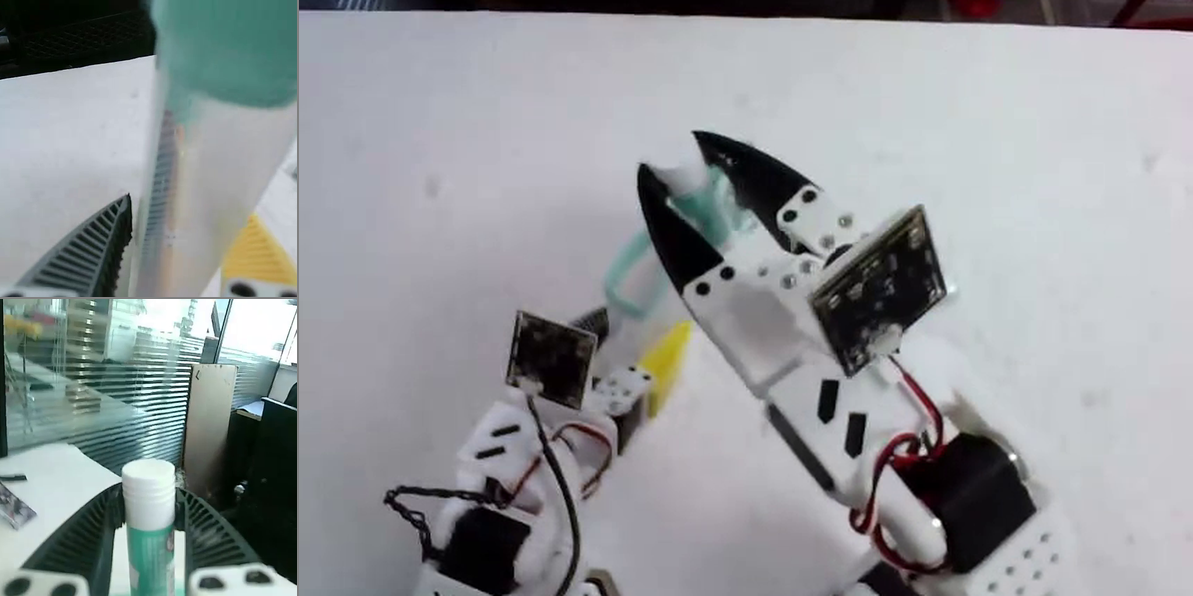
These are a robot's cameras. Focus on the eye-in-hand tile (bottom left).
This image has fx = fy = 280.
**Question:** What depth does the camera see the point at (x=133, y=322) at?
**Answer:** Close to 92.5cm.

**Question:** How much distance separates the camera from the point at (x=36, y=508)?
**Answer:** I'd estimate 55.7cm.

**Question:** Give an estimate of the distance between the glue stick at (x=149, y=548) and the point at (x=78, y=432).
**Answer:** I'd say 82.9cm.

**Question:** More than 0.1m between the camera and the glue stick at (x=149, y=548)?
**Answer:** yep

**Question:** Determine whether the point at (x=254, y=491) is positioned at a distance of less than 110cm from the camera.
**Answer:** yep

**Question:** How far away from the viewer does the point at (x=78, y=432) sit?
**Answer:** It's about 91.7cm away.

